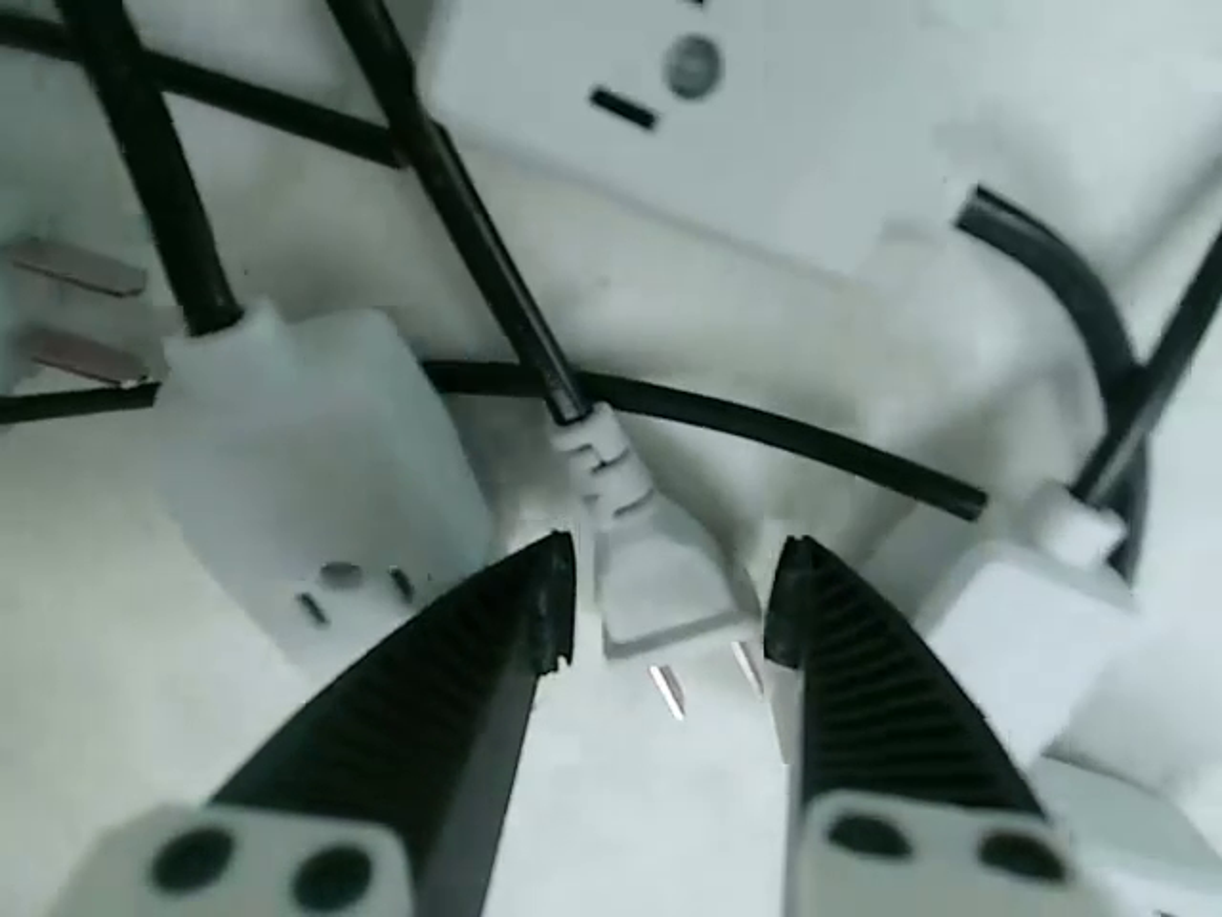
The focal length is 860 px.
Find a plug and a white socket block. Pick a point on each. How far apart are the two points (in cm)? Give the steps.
Plug: pixel (673, 593), depth ≈ 13.3 cm
White socket block: pixel (325, 495), depth ≈ 11.7 cm
Difference in the image plane ≈ 5.1 cm
Depth difference = 13.3 - 11.7 = 1.6 cm
Distance = √(difference in the image plane² + depth difference²) = √(5.1² + 1.6²) = 5.3 cm
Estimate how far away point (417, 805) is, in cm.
8.4
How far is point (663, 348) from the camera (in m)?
0.126
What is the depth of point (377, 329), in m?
0.116
